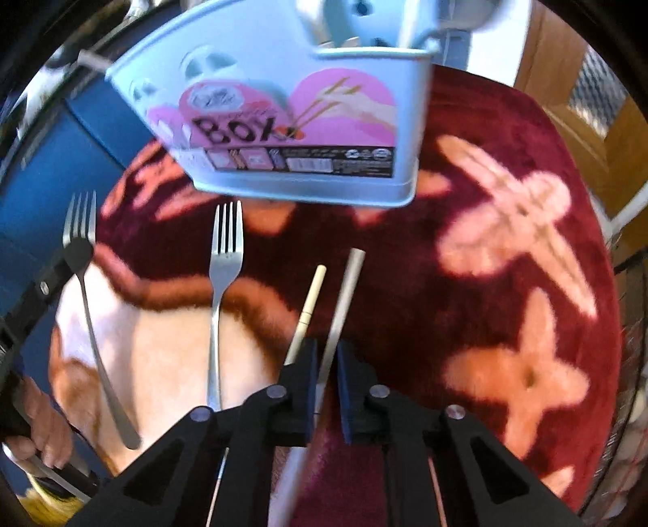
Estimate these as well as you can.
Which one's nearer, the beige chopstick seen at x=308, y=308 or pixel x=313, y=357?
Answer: pixel x=313, y=357
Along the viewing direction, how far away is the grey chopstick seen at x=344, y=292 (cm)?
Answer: approximately 12.6 cm
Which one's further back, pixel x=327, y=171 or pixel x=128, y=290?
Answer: pixel x=128, y=290
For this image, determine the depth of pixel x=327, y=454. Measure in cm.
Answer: approximately 10.1 cm
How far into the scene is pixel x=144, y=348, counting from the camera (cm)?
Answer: approximately 13.6 cm
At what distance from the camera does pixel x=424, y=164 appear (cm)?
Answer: approximately 15.8 cm
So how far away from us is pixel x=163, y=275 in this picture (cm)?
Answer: approximately 15.4 cm
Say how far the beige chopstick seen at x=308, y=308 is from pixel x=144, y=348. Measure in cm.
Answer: approximately 12.2 cm
